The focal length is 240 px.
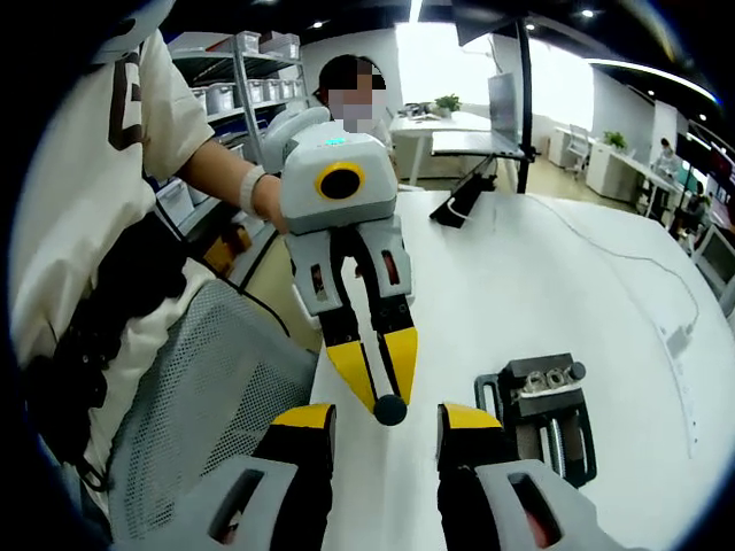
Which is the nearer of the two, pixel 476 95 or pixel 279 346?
pixel 279 346

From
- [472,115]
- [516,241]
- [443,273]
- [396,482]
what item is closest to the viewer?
[396,482]

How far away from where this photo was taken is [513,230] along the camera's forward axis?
1.448ft

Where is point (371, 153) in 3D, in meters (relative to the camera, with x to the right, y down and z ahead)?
(-0.005, -0.075, 0.118)

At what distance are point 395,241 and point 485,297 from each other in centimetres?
21.6

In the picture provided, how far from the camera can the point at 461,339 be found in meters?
0.286

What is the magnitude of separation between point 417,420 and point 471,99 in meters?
4.223

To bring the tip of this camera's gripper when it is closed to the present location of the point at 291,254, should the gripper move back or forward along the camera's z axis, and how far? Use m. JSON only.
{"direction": "forward", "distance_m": 0.033}

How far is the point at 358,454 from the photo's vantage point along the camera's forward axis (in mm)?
203

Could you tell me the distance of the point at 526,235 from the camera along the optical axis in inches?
16.70

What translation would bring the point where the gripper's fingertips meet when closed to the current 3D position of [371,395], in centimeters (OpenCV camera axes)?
(-0.9, -0.1, 0.7)

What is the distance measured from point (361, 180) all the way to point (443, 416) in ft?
0.414

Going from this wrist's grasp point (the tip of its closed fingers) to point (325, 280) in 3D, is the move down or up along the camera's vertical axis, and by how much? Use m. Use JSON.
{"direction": "up", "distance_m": 0.068}

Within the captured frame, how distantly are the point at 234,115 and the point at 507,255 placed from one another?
6.921ft

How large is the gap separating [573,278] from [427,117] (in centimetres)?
272.7

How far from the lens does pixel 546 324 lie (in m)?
0.278

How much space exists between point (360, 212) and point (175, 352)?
205 mm

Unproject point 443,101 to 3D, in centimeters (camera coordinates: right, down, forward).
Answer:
(75.5, -227.2, 220.4)

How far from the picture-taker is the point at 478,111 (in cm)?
283.1

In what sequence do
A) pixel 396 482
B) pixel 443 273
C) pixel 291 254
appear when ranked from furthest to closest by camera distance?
1. pixel 443 273
2. pixel 396 482
3. pixel 291 254

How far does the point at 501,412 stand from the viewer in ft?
0.677

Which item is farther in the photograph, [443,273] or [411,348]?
[443,273]

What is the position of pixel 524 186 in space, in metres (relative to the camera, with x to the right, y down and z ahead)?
(0.530, -0.387, 0.731)

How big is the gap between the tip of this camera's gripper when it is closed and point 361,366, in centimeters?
2.6

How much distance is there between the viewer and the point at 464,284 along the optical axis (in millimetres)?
350

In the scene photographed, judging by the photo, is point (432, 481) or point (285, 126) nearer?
point (285, 126)

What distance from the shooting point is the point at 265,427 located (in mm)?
219
